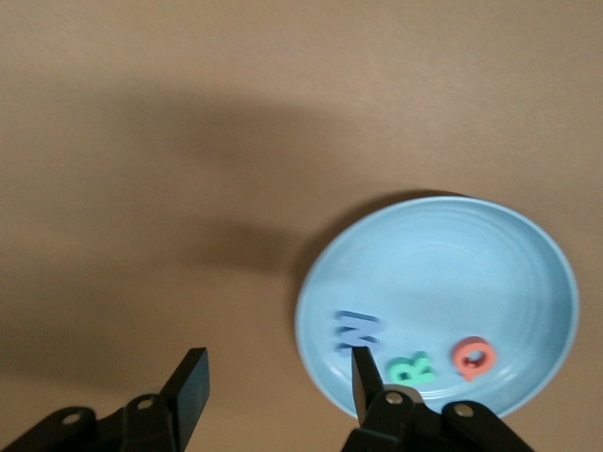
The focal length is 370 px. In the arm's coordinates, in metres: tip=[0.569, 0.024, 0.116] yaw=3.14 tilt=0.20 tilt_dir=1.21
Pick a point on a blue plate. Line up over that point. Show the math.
Blue plate: pixel (430, 273)
Where the gripper would land: (298, 260)
Error right in the image ≈ 0.098 m
Error up in the image ≈ -0.008 m
Image right, in the arm's axes = (cos(yaw), sin(yaw)) = (cos(3.14), sin(3.14)) = (-1.000, 0.002)
Image up, in the arm's axes = (-sin(yaw), cos(yaw)) = (-0.002, -1.000)
Move = error right × image right + error up × image up = 0.098 × (-1.000, 0.002) + (-0.008) × (-0.002, -1.000) = (-0.098, 0.008) m
Goal = tip + move = (0.569, 0.024) + (-0.098, 0.008) = (0.471, 0.032) m
Distance to move = √((-0.098)² + 0.008²) = 0.098 m
Lined up already (within 0.02 m)? 0.098 ≥ 0.02, so no
